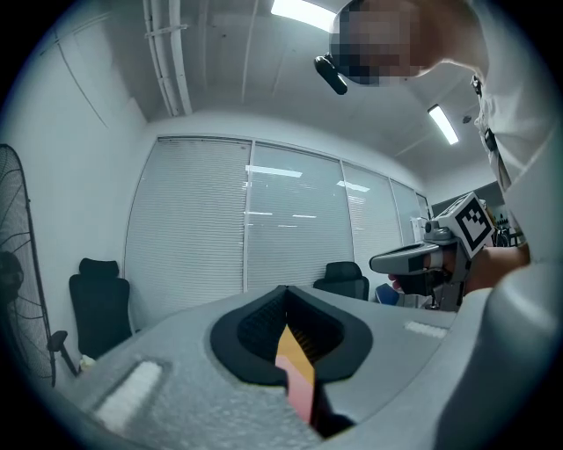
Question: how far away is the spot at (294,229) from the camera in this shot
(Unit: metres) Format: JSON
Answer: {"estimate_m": 1.17}

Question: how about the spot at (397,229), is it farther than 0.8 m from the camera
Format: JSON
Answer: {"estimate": true}

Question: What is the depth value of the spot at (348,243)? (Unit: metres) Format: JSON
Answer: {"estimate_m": 1.30}

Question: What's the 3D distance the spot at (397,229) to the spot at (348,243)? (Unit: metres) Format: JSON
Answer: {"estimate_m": 1.05}

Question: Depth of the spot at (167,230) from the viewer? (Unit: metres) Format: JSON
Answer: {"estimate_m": 0.88}

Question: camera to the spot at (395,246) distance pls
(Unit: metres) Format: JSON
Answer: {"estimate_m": 1.52}

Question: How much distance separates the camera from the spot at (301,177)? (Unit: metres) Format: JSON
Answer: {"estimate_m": 1.32}

